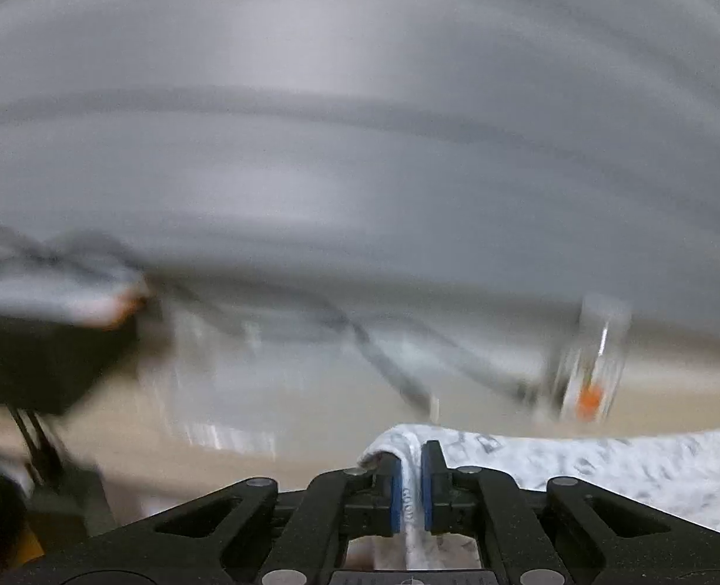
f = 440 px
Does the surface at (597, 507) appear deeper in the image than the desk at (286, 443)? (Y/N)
N
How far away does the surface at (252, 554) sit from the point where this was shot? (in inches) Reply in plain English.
I'd say 2.7 in.
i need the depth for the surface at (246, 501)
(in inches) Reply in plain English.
That's 3.2 in.
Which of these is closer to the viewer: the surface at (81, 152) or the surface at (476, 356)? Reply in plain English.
The surface at (81, 152) sits closer.
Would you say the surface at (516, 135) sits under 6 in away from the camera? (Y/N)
N
